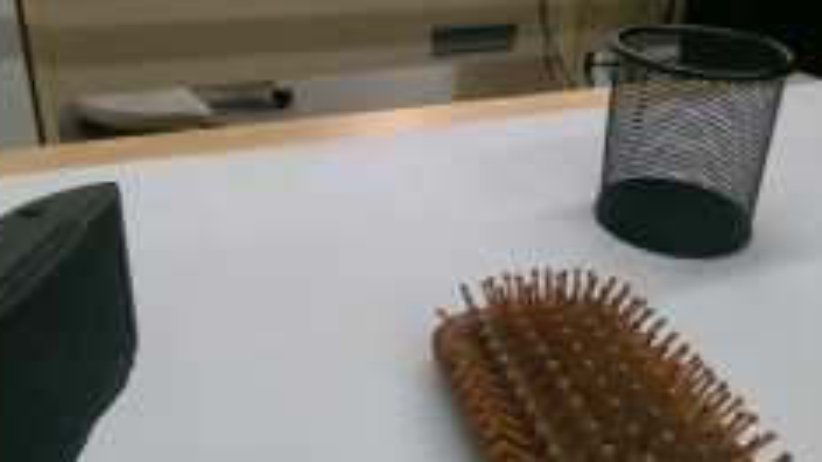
A straight line from the wooden hairbrush at (x=606, y=421) to the cup at (x=694, y=75) would be 17.9 cm long.
The physical width of the cup at (x=694, y=75) comes out to 7.6 cm.
Between the wooden hairbrush at (x=606, y=421) and the cup at (x=694, y=75), the object deeper in the scene is the cup.
